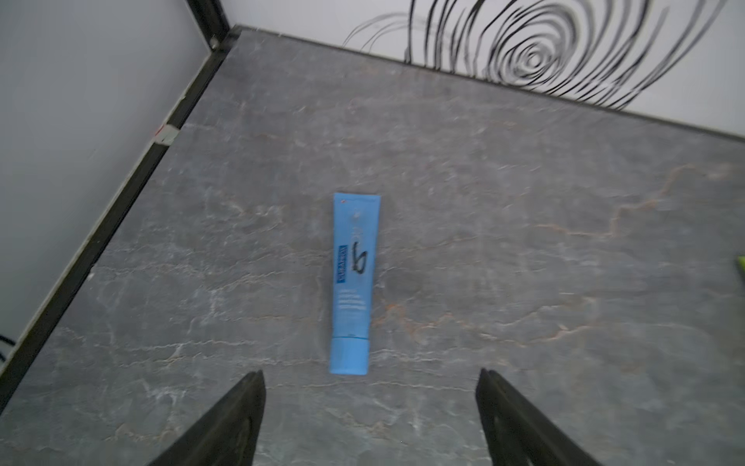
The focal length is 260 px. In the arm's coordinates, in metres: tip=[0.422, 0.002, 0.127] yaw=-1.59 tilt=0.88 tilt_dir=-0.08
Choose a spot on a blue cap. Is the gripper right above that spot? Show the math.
Blue cap: pixel (350, 350)
Going straight down, the gripper lands at: (360, 370)
Offset right in the picture ≈ -0.007 m
Offset up in the picture ≈ 0.013 m
Picture right, in the arm's axes = (cos(yaw), sin(yaw)) = (cos(-1.59), sin(-1.59)) = (-0.019, -1.000)
Picture up, in the arm's axes = (-sin(yaw), cos(yaw)) = (1.000, -0.019)
Move = offset right × picture right + offset up × picture up = -0.007 × (-0.019, -1.000) + 0.013 × (1.000, -0.019) = (0.013, 0.007) m
New position = tip + move = (0.422, 0.002) + (0.013, 0.007) = (0.435, 0.009) m
Length of the move = √(0.013² + 0.007²) = 0.015 m
Lined up (within 0.02 m)? 0.015 < 0.02, so yes
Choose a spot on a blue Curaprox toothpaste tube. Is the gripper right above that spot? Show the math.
Blue Curaprox toothpaste tube: pixel (355, 207)
Going straight down, the gripper lands at: (360, 370)
Offset right in the picture ≈ -0.005 m
Offset up in the picture ≈ 0.130 m
Picture right, in the arm's axes = (cos(yaw), sin(yaw)) = (cos(-1.59), sin(-1.59)) = (-0.019, -1.000)
Picture up, in the arm's axes = (-sin(yaw), cos(yaw)) = (1.000, -0.019)
Move = offset right × picture right + offset up × picture up = -0.005 × (-0.019, -1.000) + 0.130 × (1.000, -0.019) = (0.130, 0.003) m
New position = tip + move = (0.422, 0.002) + (0.130, 0.003) = (0.552, 0.005) m
Length of the move = √(0.130² + 0.003²) = 0.130 m
Lined up (within 0.02 m)? 0.130 ≥ 0.02, so no
